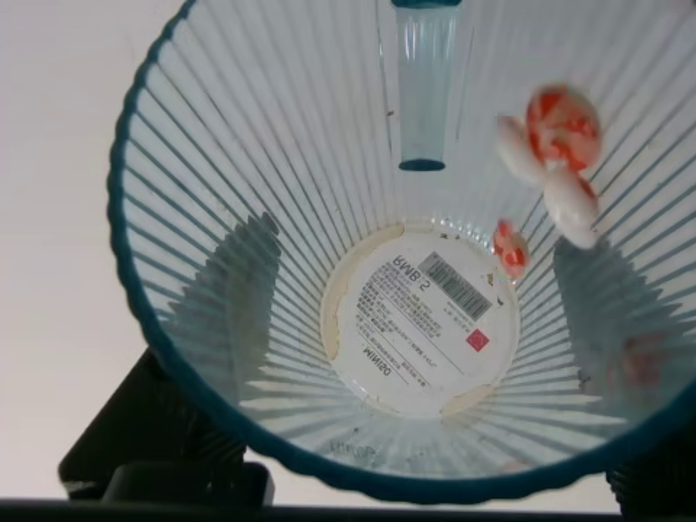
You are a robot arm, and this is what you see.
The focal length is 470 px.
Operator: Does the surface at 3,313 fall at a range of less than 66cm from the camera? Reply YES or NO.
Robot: YES
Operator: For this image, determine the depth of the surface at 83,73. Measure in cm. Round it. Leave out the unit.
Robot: 32
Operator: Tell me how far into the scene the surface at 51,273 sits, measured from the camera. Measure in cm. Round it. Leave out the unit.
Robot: 32
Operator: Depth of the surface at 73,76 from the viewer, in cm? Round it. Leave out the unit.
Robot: 33
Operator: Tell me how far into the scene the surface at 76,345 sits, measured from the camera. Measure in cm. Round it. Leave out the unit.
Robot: 31
